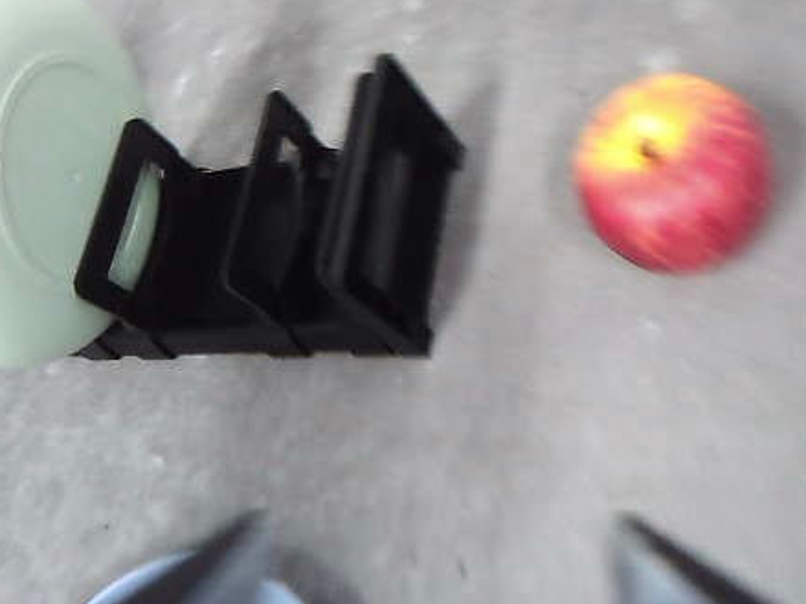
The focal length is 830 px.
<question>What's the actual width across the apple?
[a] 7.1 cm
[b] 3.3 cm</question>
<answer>a</answer>
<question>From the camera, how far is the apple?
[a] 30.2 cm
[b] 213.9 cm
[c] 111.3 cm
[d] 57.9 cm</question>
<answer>a</answer>
